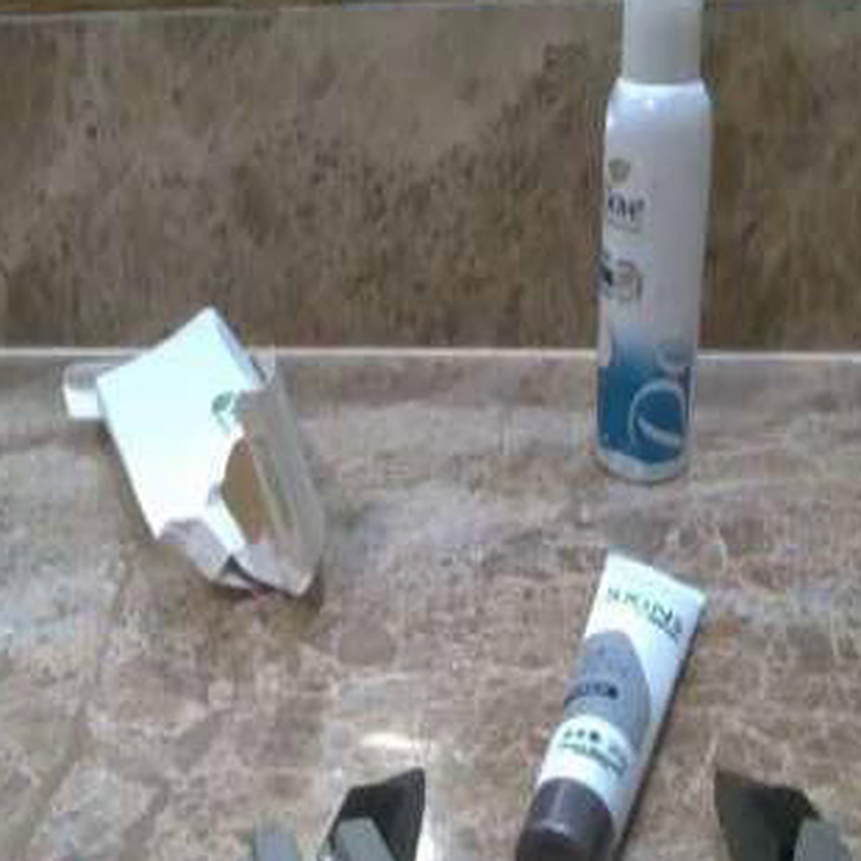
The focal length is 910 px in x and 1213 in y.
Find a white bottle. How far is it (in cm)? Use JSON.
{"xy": [659, 112], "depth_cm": 30.7}
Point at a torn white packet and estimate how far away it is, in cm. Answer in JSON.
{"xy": [195, 415], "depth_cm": 33.2}
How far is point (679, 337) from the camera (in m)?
0.33
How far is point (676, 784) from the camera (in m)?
0.24
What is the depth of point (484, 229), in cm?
42.4
